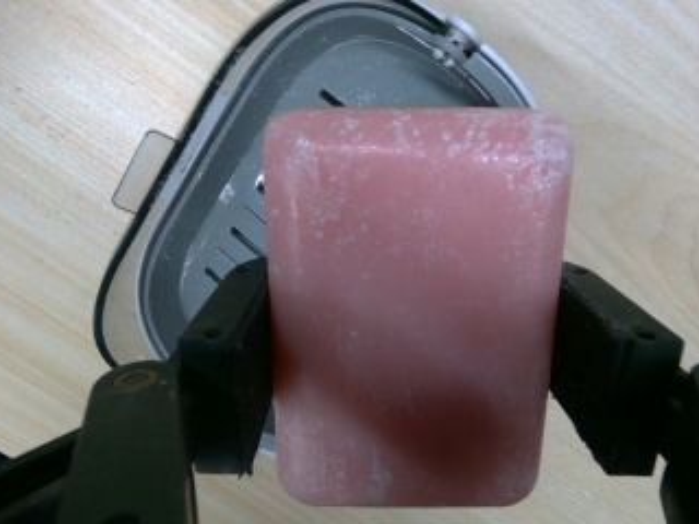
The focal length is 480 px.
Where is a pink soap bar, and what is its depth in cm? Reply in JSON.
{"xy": [420, 193], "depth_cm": 7.5}
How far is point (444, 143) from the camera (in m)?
0.073
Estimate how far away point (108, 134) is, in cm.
16.8
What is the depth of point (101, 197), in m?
0.176
